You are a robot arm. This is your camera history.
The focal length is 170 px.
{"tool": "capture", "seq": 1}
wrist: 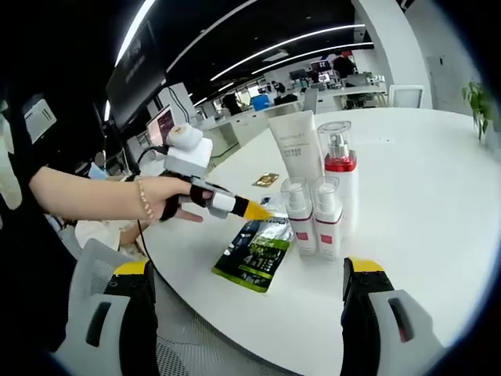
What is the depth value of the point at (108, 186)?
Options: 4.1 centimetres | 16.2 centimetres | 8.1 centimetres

16.2 centimetres

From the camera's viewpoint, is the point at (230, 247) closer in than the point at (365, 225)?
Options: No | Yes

No

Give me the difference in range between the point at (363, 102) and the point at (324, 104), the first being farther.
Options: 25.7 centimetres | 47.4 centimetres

47.4 centimetres

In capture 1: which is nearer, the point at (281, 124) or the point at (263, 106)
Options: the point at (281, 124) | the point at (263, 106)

the point at (281, 124)

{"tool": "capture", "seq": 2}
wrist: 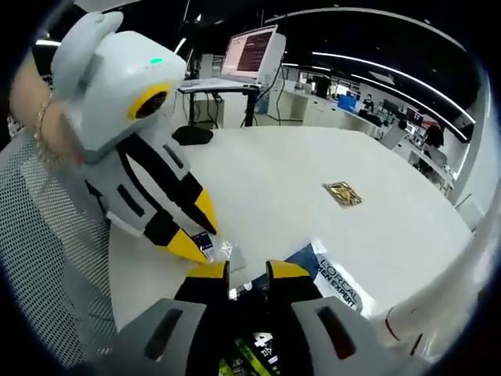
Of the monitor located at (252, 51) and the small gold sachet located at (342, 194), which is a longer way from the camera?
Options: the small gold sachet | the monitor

the monitor

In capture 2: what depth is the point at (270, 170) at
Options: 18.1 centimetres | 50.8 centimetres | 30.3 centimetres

30.3 centimetres

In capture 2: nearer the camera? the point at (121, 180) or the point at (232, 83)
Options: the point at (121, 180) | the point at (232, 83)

the point at (121, 180)

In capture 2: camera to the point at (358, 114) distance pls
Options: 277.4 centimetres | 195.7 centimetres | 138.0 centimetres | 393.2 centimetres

195.7 centimetres

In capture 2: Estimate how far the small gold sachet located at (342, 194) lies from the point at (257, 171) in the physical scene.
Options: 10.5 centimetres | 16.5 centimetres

16.5 centimetres

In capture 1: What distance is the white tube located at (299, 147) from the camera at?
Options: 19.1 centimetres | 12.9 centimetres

19.1 centimetres

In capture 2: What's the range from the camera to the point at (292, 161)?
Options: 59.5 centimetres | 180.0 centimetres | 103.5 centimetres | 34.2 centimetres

34.2 centimetres

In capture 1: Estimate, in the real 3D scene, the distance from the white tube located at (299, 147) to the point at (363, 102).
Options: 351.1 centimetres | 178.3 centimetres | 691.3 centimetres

351.1 centimetres

